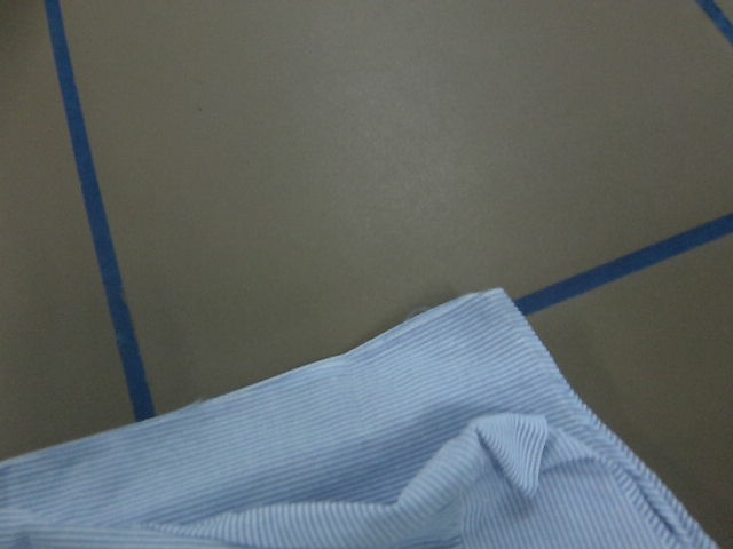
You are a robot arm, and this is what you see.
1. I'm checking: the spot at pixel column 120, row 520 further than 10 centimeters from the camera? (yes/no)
yes
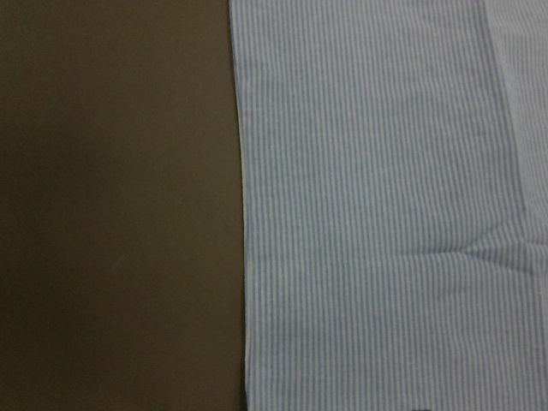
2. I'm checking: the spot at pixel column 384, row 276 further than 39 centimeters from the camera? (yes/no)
no
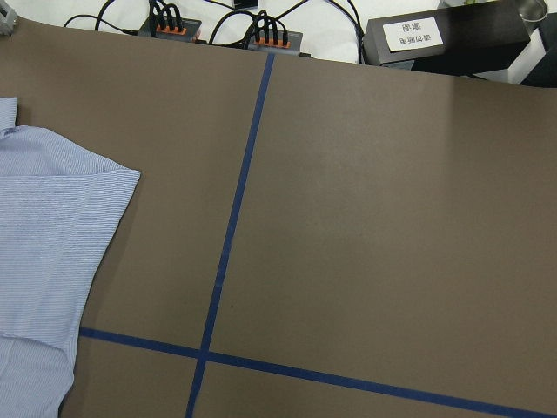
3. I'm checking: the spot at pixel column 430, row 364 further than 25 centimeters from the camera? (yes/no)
yes
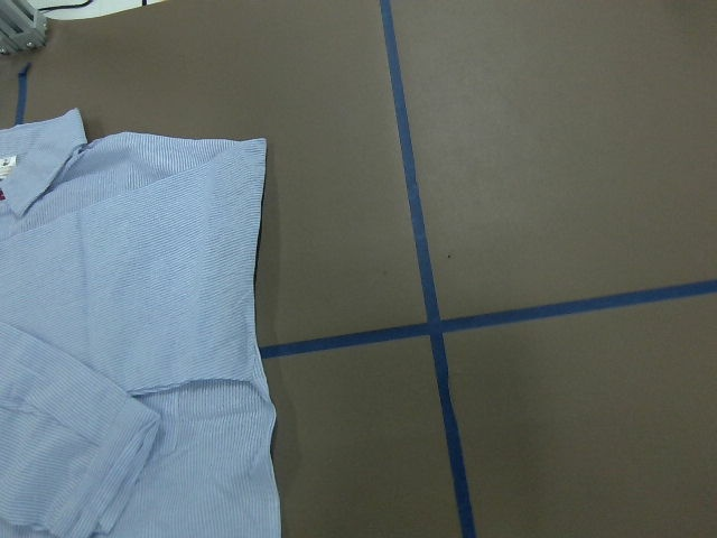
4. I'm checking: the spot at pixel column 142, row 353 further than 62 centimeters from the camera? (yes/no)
no
